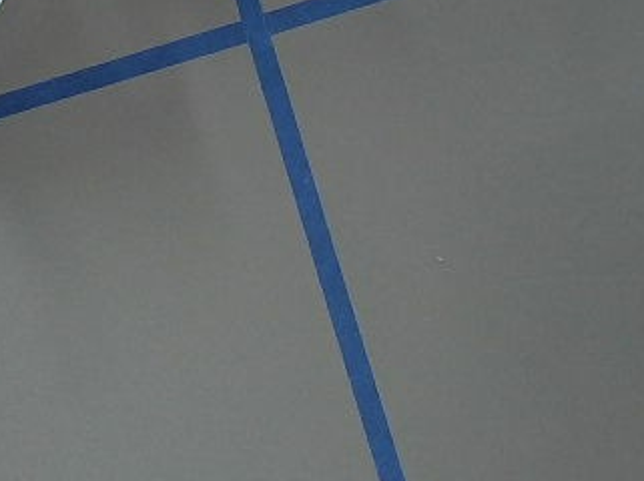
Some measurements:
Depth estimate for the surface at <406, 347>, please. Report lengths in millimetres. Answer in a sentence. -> The surface at <406, 347> has a depth from the camera of 417 mm.
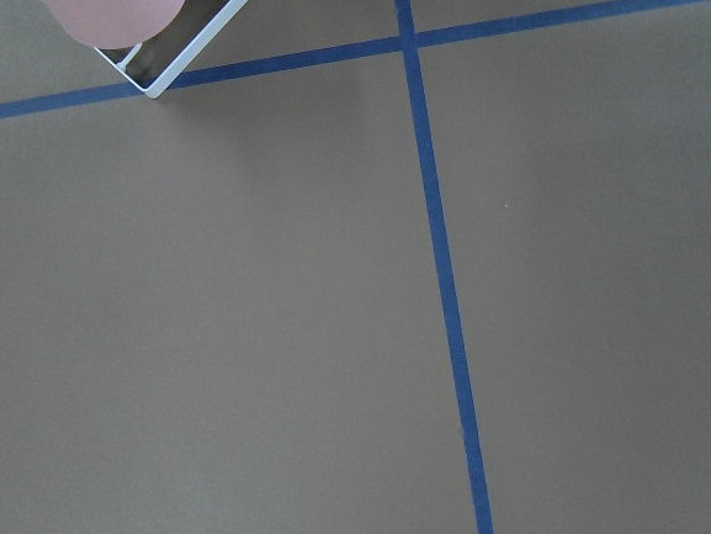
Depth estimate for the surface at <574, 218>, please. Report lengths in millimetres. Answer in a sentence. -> The surface at <574, 218> has a depth from the camera of 394 mm.
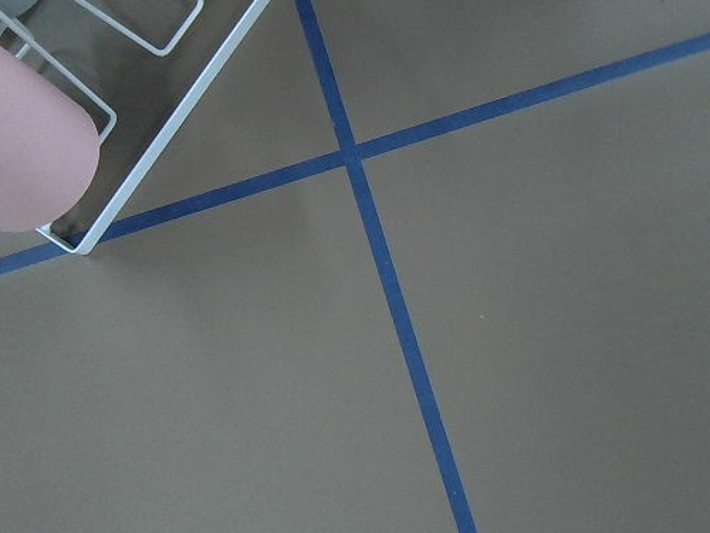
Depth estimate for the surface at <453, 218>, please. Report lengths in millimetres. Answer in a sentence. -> The surface at <453, 218> has a depth from the camera of 418 mm.
